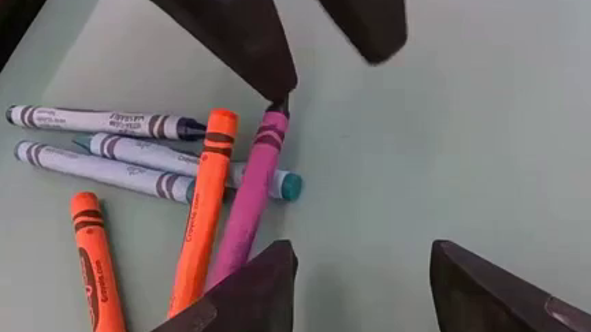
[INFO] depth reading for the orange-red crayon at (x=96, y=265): 138 mm
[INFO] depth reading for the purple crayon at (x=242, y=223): 126 mm
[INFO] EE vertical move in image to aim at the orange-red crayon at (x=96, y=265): down
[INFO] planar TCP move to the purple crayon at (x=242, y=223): 32 mm to the left and 3 mm up
